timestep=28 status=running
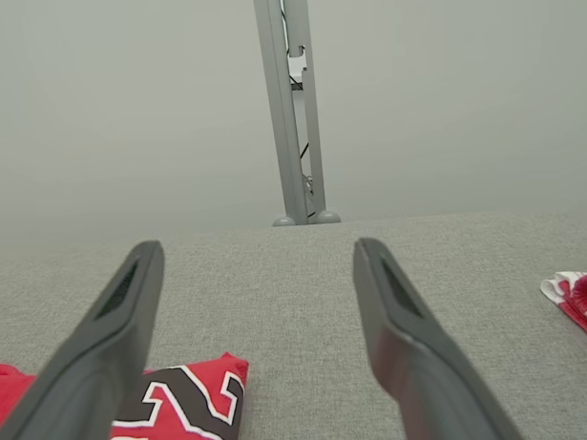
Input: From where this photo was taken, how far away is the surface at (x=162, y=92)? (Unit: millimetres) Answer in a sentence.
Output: In camera coordinates, the surface at (x=162, y=92) has a depth of 705 mm.
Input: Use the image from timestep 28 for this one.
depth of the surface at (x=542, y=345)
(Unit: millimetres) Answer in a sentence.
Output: The surface at (x=542, y=345) sits 284 mm from the camera.
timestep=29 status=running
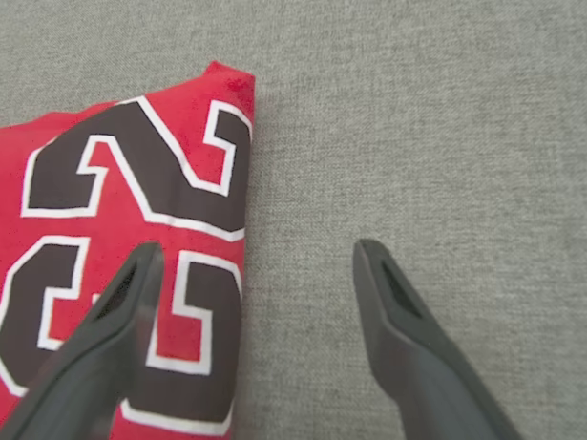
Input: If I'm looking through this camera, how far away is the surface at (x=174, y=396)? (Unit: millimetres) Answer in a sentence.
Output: Seen from the camera, the surface at (x=174, y=396) lies at a depth of 110 mm.
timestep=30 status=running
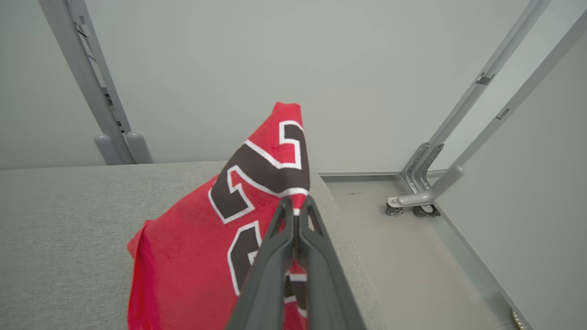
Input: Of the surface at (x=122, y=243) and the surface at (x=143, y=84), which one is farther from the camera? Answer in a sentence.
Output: Of the surface at (x=143, y=84) and the surface at (x=122, y=243), the one farther from the camera is the surface at (x=143, y=84).
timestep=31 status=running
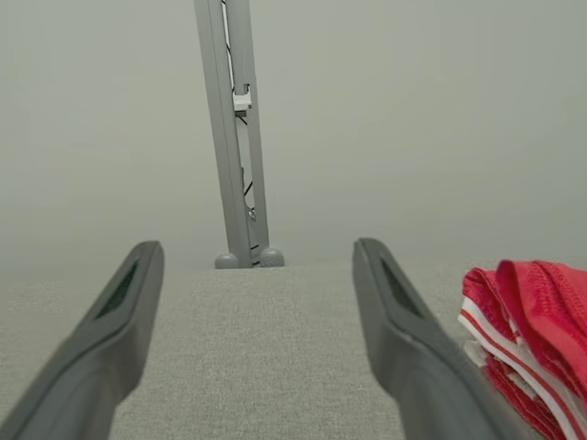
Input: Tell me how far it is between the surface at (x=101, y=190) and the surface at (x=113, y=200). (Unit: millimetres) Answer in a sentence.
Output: The distance of the surface at (x=101, y=190) from the surface at (x=113, y=200) is about 24 mm.
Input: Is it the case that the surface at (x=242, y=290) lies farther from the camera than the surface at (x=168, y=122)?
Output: No.
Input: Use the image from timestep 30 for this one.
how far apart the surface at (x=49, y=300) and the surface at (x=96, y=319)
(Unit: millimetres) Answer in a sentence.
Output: From the surface at (x=49, y=300) to the surface at (x=96, y=319) it is 56 mm.
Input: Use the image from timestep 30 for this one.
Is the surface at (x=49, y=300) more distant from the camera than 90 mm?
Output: Yes.
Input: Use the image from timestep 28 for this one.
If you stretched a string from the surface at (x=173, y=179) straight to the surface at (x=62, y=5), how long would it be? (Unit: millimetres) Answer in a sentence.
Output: The Euclidean distance from the surface at (x=173, y=179) to the surface at (x=62, y=5) measures 305 mm.
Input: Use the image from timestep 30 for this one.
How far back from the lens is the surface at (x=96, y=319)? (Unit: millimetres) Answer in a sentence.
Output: The depth of the surface at (x=96, y=319) is 218 mm.
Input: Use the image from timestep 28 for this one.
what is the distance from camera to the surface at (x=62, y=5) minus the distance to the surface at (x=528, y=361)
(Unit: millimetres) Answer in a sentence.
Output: Relative to the camera, the surface at (x=62, y=5) is deeper than the surface at (x=528, y=361) by 382 mm.
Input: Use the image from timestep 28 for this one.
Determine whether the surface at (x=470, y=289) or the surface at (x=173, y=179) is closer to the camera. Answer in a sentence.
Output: Of the surface at (x=470, y=289) and the surface at (x=173, y=179), the one in front from the camera's view is the surface at (x=470, y=289).
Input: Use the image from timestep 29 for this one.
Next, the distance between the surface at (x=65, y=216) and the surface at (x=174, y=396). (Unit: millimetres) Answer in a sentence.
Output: The surface at (x=65, y=216) and the surface at (x=174, y=396) sit about 61 mm from each other.
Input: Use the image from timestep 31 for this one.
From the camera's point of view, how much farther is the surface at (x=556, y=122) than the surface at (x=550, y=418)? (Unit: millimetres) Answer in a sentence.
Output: Measured from the camera, the surface at (x=556, y=122) sits behind the surface at (x=550, y=418) by 429 mm.
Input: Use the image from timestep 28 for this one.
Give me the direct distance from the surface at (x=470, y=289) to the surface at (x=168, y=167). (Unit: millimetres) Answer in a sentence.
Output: The surface at (x=168, y=167) lies at a distance from the surface at (x=470, y=289) of about 547 mm.
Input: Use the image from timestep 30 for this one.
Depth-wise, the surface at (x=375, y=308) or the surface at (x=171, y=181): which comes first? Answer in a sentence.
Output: Of the surface at (x=375, y=308) and the surface at (x=171, y=181), nearest the camera position is the surface at (x=375, y=308).
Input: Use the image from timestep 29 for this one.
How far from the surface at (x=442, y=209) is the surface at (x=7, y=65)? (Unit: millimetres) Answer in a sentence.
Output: The actual distance between the surface at (x=7, y=65) and the surface at (x=442, y=209) is close to 229 mm.
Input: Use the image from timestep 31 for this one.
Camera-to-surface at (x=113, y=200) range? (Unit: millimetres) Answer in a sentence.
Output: The distance between the camera and the surface at (x=113, y=200) comes out to 723 mm.
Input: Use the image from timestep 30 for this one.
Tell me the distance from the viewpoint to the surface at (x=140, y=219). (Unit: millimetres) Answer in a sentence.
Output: Relative to the camera, the surface at (x=140, y=219) sits at a depth of 308 mm.
